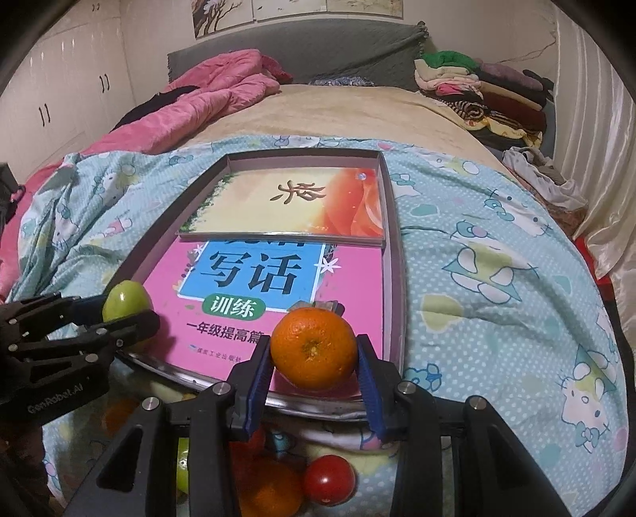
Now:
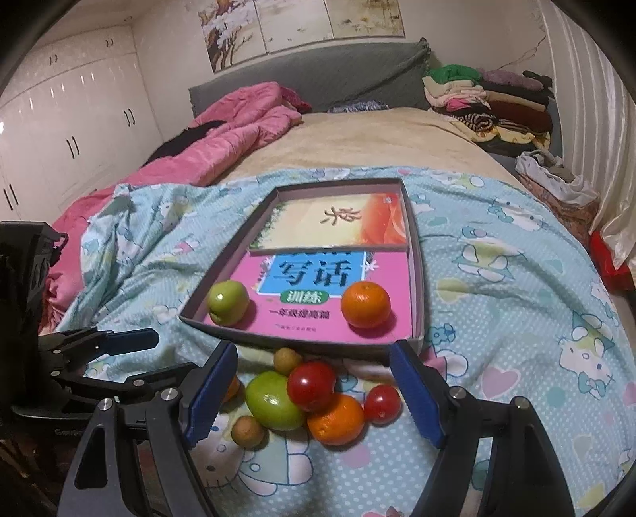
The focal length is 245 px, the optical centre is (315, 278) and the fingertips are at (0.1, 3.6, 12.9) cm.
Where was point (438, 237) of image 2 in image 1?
[424, 231]
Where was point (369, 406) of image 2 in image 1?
[309, 488]
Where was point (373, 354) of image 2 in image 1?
[317, 413]
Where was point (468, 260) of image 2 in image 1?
[464, 269]
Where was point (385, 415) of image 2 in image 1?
[331, 500]
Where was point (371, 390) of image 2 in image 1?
[314, 461]
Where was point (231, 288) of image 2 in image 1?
[129, 290]
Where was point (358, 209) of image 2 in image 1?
[322, 185]
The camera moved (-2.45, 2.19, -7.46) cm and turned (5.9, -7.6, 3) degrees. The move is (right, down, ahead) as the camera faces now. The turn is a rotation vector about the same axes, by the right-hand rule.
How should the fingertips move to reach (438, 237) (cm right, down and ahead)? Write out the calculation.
In image 1: (424, 231)
Lens distortion: too large to triangulate
Depth by eye ≈ 27.3 cm
Right of the camera ≈ 15.2 cm
Down from the camera ≈ -5.1 cm
Offset = (right, down, depth) − fingertips = (15.2, -5.1, 27.3) − (0.1, 3.6, 12.9) = (15.1, -8.7, 14.4) cm
If I closed now, would that point be between the fingertips? no
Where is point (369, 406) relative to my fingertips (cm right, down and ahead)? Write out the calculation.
In image 1: (309, 488)
Lens distortion: too large to triangulate
Depth by eye ≈ 15.0 cm
Right of the camera ≈ 3.8 cm
Down from the camera ≈ 8.9 cm
Offset = (right, down, depth) − fingertips = (3.8, 8.9, 15.0) − (0.1, 3.6, 12.9) = (3.7, 5.3, 2.1) cm
If I closed now, would that point be between the fingertips? no
